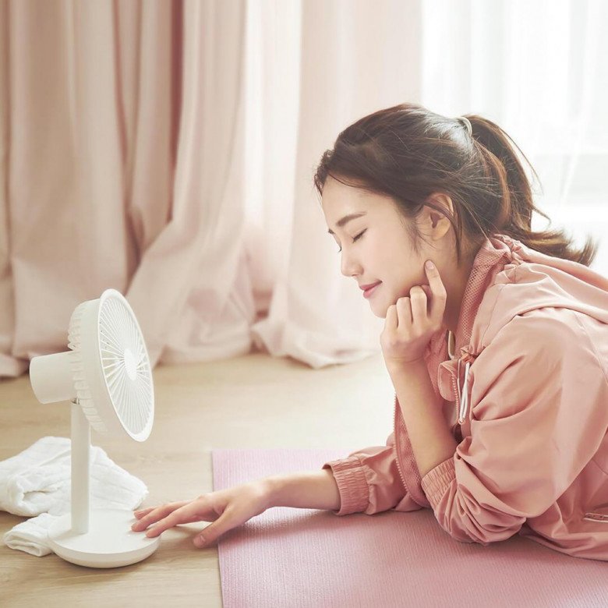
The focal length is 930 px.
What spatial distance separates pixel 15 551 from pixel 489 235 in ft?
3.19

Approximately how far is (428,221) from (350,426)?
2.68ft

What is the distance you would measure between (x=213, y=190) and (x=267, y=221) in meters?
0.27

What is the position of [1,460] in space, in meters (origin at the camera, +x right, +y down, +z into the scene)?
(-0.64, 0.33, 1.96)

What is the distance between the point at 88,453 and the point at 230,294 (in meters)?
1.47

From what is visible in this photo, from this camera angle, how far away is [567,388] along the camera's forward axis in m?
1.37

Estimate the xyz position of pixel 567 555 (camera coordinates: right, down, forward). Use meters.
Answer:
(0.42, 0.40, 1.49)

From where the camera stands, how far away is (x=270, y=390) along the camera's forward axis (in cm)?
251

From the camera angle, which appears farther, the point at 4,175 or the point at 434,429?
the point at 4,175

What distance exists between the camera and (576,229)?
10.0ft

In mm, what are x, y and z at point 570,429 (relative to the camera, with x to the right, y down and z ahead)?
(394, 185, 1371)

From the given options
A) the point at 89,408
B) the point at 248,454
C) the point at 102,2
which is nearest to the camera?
the point at 89,408

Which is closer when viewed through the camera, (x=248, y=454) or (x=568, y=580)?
(x=568, y=580)

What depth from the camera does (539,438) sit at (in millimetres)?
1370

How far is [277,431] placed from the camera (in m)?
2.19

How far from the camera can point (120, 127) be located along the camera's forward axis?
2881 millimetres

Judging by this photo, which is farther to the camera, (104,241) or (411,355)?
(104,241)

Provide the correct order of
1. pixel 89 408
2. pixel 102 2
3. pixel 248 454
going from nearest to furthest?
pixel 89 408 → pixel 248 454 → pixel 102 2

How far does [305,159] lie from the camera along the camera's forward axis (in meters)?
2.78

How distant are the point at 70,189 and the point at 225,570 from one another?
1678mm

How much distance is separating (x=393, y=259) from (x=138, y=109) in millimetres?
1529

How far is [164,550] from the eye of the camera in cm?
157

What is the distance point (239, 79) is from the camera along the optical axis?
2803 millimetres
